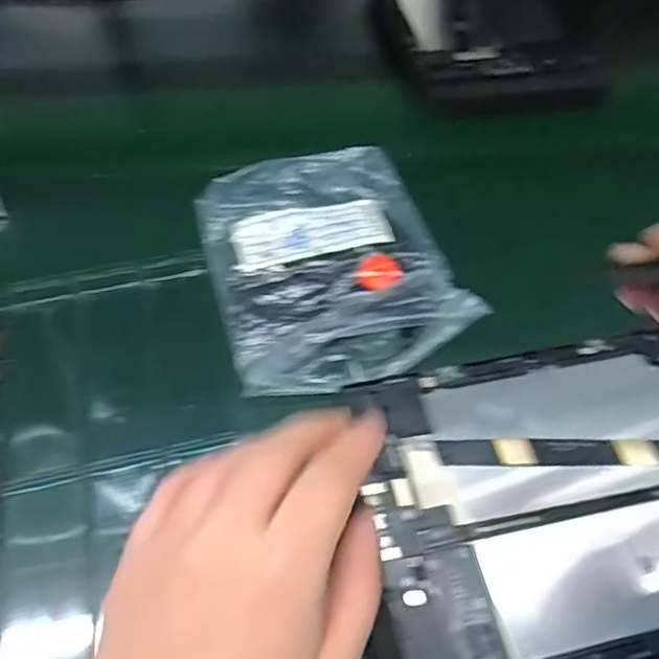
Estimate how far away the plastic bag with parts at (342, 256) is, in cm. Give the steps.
Edge pixels: (239, 379), (490, 308)
Real size ≈ 16.5 cm
Apparent size = √((490 - 239)² + (379 - 308)²) = 261 px
Focal length ≈ 610 px
Depth = focal length × real size / apparent size = 610 × 16.5 / 261 = 38.6 cm
